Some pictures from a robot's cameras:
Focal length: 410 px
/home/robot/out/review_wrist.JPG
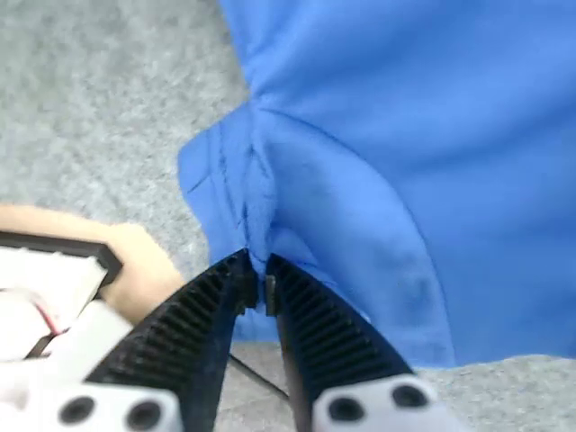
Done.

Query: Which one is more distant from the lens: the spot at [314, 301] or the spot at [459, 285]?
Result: spot at [459, 285]
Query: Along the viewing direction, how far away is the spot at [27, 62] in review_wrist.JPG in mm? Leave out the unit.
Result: 136
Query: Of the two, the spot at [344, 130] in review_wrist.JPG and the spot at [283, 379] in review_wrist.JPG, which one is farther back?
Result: spot at [283, 379] in review_wrist.JPG
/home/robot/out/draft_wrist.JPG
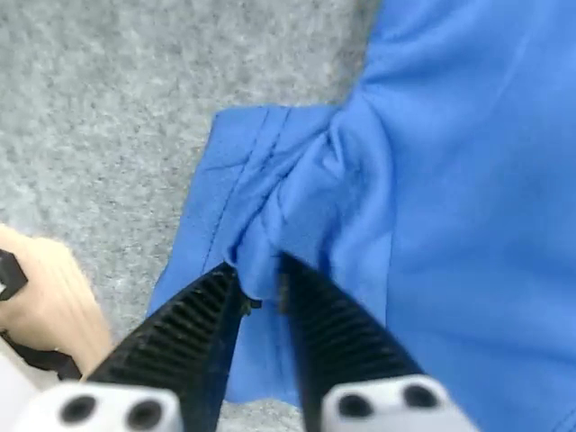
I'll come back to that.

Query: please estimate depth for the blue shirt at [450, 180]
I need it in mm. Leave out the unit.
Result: 110
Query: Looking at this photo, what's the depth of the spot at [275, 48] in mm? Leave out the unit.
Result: 106
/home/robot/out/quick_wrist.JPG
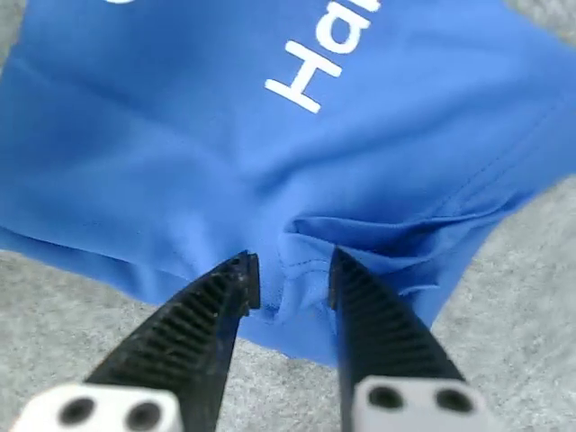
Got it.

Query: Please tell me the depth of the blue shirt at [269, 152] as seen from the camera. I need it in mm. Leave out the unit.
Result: 150
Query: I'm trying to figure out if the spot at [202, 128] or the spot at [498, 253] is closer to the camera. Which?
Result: spot at [202, 128]
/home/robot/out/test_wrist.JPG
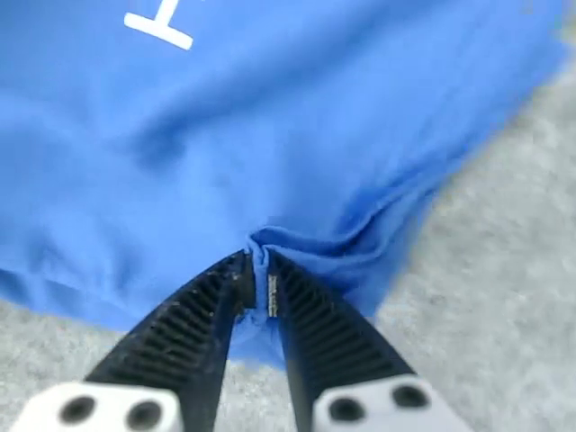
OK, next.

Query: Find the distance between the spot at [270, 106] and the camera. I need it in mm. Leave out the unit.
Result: 126
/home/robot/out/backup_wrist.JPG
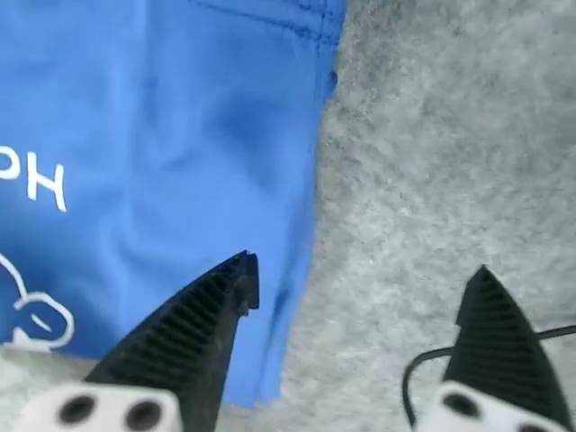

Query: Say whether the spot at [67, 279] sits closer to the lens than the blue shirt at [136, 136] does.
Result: no
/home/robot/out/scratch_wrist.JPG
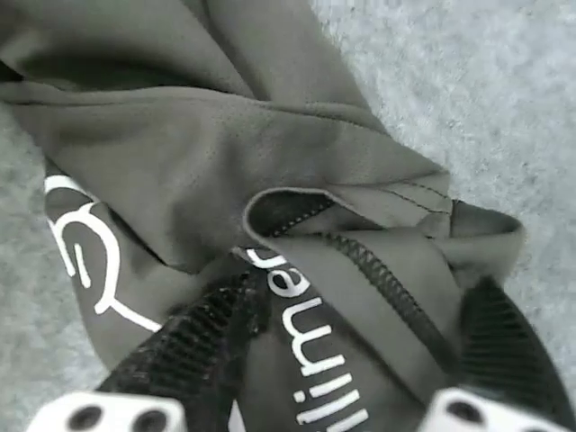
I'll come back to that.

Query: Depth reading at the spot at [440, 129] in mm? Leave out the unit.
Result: 147
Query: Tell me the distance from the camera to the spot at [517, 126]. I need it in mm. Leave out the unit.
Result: 150
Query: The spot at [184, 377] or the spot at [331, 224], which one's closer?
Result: spot at [184, 377]
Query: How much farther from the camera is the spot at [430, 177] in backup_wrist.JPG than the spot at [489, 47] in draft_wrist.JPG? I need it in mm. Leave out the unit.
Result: 68
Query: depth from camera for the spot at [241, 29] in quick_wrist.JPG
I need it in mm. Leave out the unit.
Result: 141
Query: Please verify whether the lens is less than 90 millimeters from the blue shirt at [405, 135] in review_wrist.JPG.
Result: no
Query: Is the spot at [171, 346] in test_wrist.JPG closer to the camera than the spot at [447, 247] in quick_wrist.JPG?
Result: yes
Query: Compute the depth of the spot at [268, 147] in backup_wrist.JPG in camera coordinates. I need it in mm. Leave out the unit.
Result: 158
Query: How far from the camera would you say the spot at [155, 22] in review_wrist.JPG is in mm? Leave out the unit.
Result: 125
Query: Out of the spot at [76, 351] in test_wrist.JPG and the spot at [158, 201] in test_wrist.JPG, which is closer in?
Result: spot at [158, 201] in test_wrist.JPG
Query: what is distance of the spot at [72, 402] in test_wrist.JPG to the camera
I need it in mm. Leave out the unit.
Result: 73
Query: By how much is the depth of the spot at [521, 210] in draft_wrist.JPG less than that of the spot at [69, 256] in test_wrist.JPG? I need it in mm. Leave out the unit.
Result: 31
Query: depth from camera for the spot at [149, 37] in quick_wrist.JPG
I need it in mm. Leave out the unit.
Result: 140
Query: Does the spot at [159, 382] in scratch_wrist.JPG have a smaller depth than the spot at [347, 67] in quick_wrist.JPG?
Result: yes
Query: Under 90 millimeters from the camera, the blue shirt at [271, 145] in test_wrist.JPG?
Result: no
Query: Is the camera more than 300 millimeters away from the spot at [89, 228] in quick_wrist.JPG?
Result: no
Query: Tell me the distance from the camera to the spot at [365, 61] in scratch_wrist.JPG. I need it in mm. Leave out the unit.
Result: 144
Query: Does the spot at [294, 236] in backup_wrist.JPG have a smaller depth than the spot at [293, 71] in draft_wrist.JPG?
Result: no
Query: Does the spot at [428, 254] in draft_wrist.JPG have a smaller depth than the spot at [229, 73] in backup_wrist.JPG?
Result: yes
